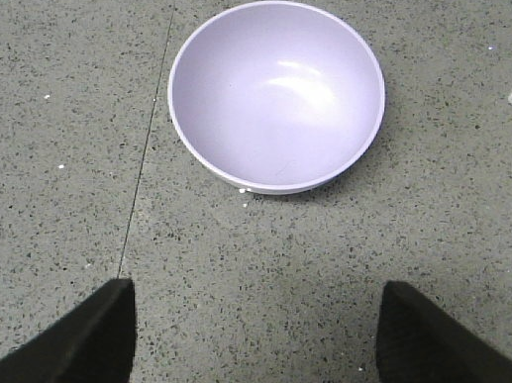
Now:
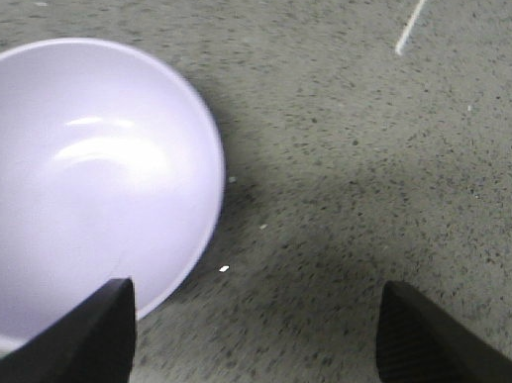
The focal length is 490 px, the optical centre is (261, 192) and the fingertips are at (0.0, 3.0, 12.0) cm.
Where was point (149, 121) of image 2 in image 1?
[335, 73]
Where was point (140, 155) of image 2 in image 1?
[319, 97]
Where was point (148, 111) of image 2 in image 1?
[338, 66]
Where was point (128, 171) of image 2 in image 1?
[307, 106]
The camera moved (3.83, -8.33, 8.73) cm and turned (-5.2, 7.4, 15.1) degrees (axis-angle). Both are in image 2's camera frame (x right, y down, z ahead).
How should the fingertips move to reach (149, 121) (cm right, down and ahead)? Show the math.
In image 1: (335, 73)
Lens distortion: small
Without the rotation = (335, 73) rotated by (5.2, -7.4, -15.1) degrees = (233, 19)
Disparity in y = 19 − 121 = -102 px
Pixels from centre = 19 − 192 = -173 px
Depth = (focal length × move down − pixels from centre × move ahead) / disparity = (490 × (-8.33) − (-173) × 8.73) / (-102) = (-4081.7 − (-1510.29)) / (-102) = -2571.41 / (-102) = 25.2 cm
Right of the camera = (x − centre x) × depth / focal length = (149 − 261) × 25.2 / 490 = -5.8 cm
Down from the camera = (y − centre y) × depth / focal length = (121 − 192) × 25.2 / 490 = -3.7 cm
From the fingertips = (right, down, depth) − fingertips = (-5.8, -3.7, 25.2) − (0.0, 3.0, 12.0) = (-5.8, -6.7, 13.2) cm
Between the fingers? no
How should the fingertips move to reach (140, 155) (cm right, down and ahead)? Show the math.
In image 1: (319, 97)
Lens distortion: small
Without the rotation = (319, 97) rotated by (5.2, -7.4, -15.1) degrees = (224, 47)
Disparity in y = 47 − 155 = -108 px
Pixels from centre = 47 − 192 = -145 px
Depth = (focal length × move down − pixels from centre × move ahead) / disparity = (490 × (-8.33) − (-145) × 8.73) / (-108) = (-4081.7 − (-1265.85)) / (-108) = -2815.85 / (-108) = 26.1 cm
Right of the camera = (x − centre x) × depth / focal length = (140 − 261) × 26.1 / 490 = -6.4 cm
Down from the camera = (y − centre y) × depth / focal length = (155 − 192) × 26.1 / 490 = -2.0 cm
From the fingertips = (right, down, depth) − fingertips = (-6.4, -2.0, 26.1) − (0.0, 3.0, 12.0) = (-6.4, -5.0, 14.1) cm
Between the fingers? no
